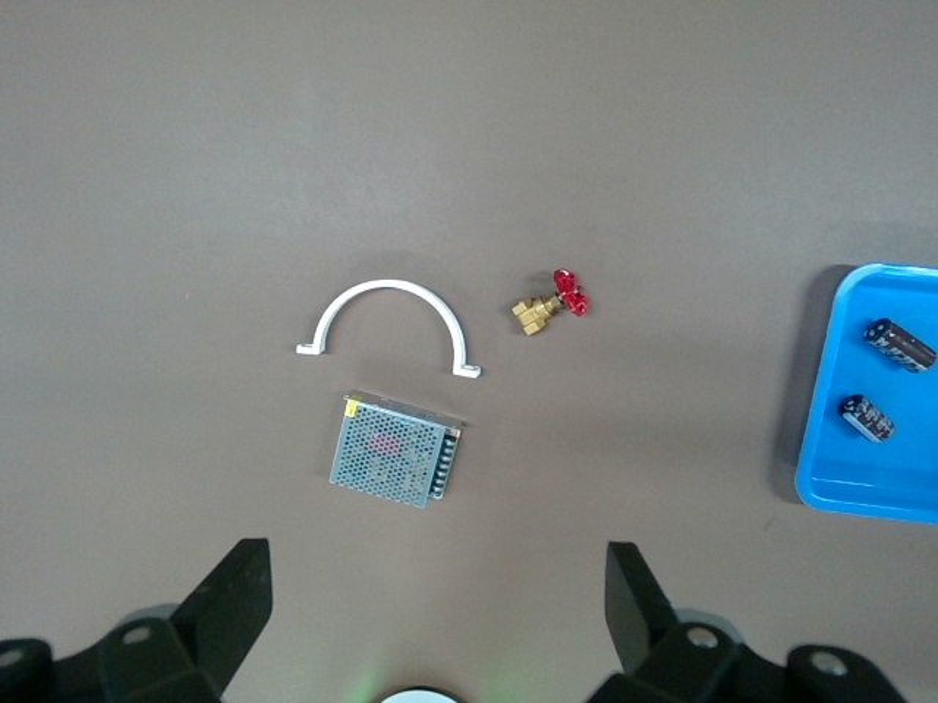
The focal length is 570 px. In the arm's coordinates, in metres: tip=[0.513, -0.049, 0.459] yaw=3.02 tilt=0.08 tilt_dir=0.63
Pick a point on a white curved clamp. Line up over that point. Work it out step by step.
White curved clamp: pixel (463, 369)
Where the gripper would land: (488, 354)
Gap right in the picture ≈ -0.026 m
Gap up in the picture ≈ -0.013 m
Picture right, in the arm's axes = (cos(yaw), sin(yaw)) = (cos(3.02), sin(3.02)) = (-0.993, 0.121)
Picture up, in the arm's axes = (-sin(yaw), cos(yaw)) = (-0.121, -0.993)
Move = gap right × picture right + gap up × picture up = -0.026 × (-0.993, 0.121) + (-0.013) × (-0.121, -0.993) = (0.027, 0.010) m
Target = tip + move = (0.513, -0.049) + (0.027, 0.010) = (0.540, -0.039) m
Distance to move = √(0.027² + 0.010²) = 0.029 m
Lined up before moving (within 0.02 m)? 0.029 ≥ 0.02, so no
